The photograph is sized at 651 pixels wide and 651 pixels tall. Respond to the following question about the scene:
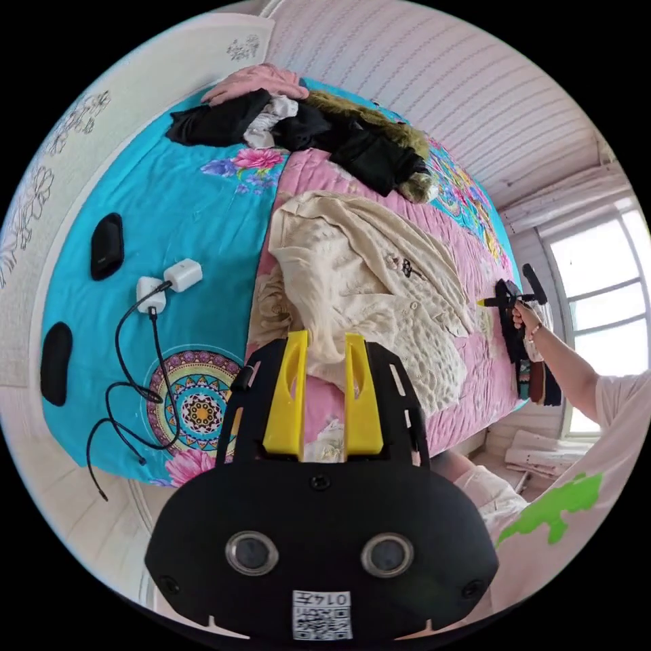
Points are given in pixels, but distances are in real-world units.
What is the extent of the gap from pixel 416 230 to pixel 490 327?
51.2cm

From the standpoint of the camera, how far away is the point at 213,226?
0.273 meters

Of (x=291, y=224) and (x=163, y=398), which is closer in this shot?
(x=163, y=398)

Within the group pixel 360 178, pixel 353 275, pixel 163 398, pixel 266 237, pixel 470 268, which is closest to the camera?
pixel 163 398

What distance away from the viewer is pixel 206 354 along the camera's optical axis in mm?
245

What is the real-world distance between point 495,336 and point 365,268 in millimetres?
692

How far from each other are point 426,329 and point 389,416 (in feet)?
1.262

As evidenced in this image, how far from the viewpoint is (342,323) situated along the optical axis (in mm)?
323

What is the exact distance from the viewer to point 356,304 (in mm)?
344

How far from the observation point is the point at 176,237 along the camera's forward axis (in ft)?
0.802

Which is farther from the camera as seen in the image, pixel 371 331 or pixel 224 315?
pixel 371 331

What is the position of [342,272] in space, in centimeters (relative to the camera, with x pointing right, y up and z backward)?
(2.7, 10.8, -34.1)

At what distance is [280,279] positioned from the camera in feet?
1.009

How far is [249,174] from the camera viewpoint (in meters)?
0.308

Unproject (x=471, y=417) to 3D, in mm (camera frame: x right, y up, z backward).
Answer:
(473, -281, -480)

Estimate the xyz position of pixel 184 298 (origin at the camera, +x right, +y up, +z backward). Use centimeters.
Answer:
(-22.3, 5.2, -24.6)

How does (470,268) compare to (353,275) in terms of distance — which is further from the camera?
(470,268)

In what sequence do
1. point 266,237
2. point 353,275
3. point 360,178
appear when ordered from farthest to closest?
point 360,178 > point 353,275 > point 266,237

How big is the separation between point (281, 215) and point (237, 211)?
0.085m

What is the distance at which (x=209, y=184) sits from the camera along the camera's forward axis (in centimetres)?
27.1

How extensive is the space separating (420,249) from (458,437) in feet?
1.882

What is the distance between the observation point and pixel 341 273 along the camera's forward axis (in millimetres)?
340

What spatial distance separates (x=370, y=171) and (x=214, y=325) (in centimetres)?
54.2
